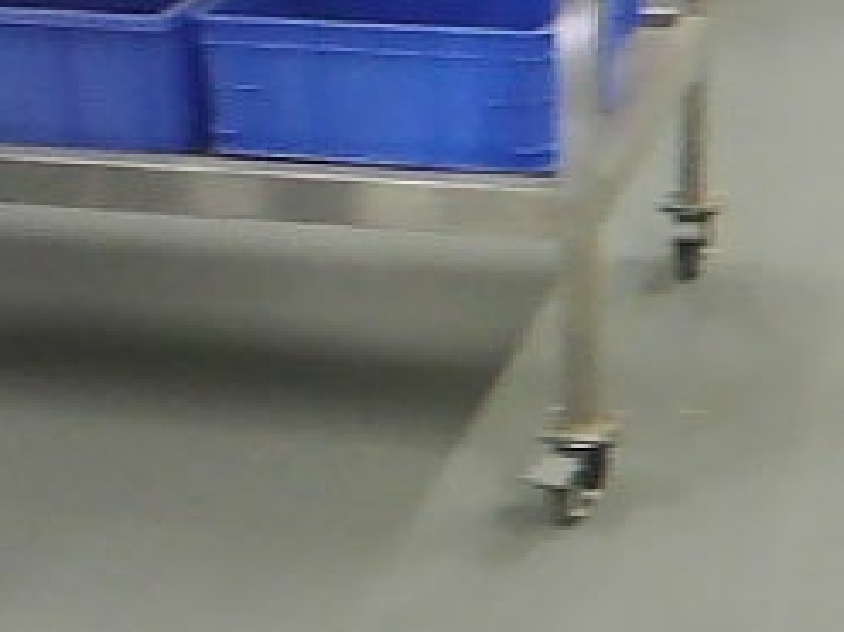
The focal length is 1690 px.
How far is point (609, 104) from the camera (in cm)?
209.3
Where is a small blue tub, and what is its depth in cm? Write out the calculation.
Pixel: (411, 63)
Opposite edges: (201, 54), (553, 68)
Apparent size = √((553 − 201)² + (68 − 54)²) = 352 px
True size ≈ 40.7 cm
Depth = focal length × true size / apparent size = 1690 × 40.7 / 352 = 195.4 cm
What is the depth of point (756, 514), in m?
1.97
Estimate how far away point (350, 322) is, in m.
2.19
